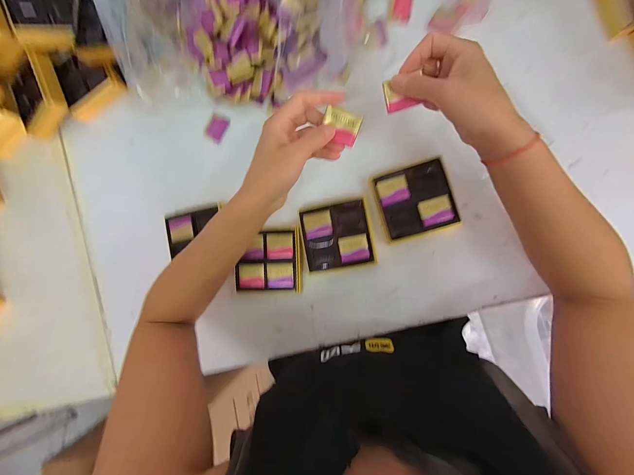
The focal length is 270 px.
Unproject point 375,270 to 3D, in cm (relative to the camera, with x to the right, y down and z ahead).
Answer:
(8.3, 4.7, 38.5)

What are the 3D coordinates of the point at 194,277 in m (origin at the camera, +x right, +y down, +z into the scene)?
(-0.141, 0.046, 0.311)

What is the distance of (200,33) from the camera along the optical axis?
0.400m

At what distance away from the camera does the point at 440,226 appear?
35.9cm

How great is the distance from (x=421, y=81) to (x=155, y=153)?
43.6cm

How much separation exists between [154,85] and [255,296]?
0.362 meters

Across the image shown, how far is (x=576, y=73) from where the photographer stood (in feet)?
1.140

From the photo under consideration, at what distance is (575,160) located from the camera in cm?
35.4

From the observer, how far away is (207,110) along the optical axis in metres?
0.433

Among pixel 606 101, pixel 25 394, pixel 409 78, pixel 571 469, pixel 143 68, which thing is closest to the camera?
pixel 571 469

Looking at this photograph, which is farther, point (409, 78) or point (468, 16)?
point (468, 16)

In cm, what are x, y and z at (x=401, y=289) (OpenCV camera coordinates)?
(12.0, 7.4, 38.6)

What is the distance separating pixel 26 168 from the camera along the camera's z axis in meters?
0.502

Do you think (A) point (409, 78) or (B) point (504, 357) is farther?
(B) point (504, 357)

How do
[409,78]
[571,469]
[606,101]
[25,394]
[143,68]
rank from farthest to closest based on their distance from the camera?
[25,394] > [143,68] > [606,101] > [409,78] > [571,469]

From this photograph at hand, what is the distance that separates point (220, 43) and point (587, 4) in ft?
1.628

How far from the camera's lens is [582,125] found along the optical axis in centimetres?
34.7

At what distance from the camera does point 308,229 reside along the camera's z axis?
0.382 meters

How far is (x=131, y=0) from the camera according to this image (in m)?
0.378

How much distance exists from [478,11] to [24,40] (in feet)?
2.267

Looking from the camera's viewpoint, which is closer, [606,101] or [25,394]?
[606,101]

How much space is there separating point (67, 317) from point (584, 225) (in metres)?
0.979

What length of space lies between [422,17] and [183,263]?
0.462 m
